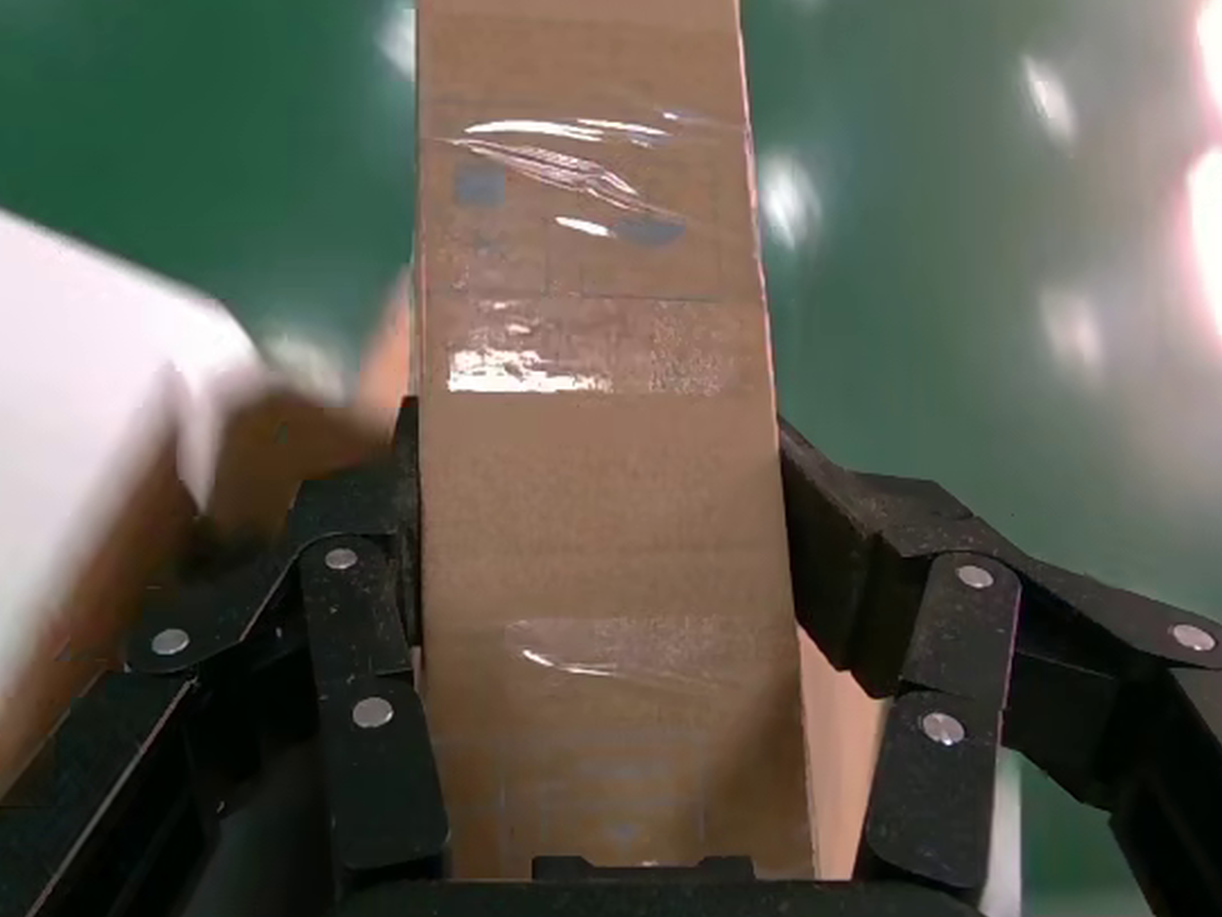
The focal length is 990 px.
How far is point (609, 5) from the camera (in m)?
0.154
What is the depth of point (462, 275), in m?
0.141
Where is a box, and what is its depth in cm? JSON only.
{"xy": [612, 657], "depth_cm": 13.3}
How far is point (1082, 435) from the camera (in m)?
0.605
